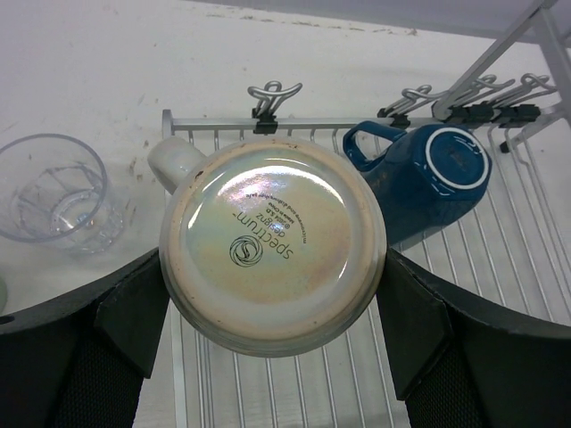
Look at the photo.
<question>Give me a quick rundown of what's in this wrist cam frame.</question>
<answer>Two dark gripper fingers are holding a cream mug with its printed base facing the camera. Behind it is a wire rack with clips along its edge and a dark blue mug lying in it. A clear plastic or glass cup sits on the pale surface to the left.</answer>
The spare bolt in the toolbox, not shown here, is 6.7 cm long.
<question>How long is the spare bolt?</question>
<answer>6.7 cm</answer>
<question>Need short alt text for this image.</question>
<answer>A robot gripper holds a cream mug bottom-up over a wire dish rack.</answer>
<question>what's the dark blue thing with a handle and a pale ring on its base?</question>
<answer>It's a mug, tipped over in the wire rack.</answer>
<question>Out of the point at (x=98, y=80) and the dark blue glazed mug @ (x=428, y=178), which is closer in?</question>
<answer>The dark blue glazed mug @ (x=428, y=178).</answer>
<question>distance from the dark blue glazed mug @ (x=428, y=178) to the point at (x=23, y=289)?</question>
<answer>Around 13.4 inches.</answer>
